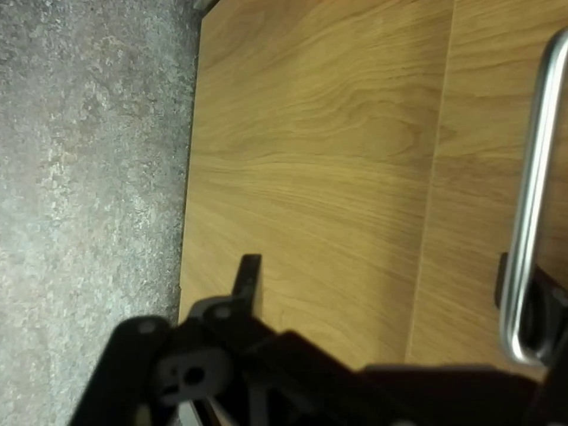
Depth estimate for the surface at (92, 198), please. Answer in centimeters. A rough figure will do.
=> 79 cm.
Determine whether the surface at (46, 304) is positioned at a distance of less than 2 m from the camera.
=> Yes.
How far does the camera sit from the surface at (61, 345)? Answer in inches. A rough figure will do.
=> 32 in.
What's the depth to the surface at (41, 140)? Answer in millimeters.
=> 744 mm.
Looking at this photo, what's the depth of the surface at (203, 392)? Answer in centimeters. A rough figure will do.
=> 12 cm.
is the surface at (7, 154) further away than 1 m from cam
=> No.
